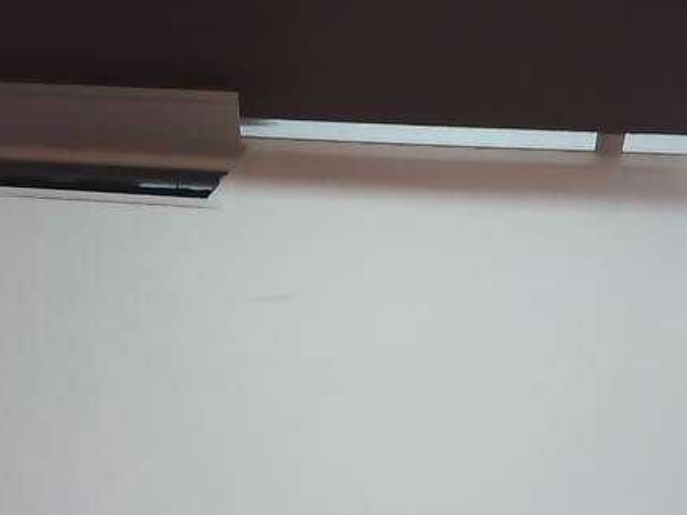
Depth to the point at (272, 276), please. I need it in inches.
18.6 inches

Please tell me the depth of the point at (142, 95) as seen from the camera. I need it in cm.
64.5 centimeters

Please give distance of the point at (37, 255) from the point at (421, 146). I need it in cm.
34.2 centimeters

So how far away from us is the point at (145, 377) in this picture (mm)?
383 millimeters

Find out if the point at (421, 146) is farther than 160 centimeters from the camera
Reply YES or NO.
NO

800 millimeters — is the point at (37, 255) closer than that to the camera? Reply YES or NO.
YES

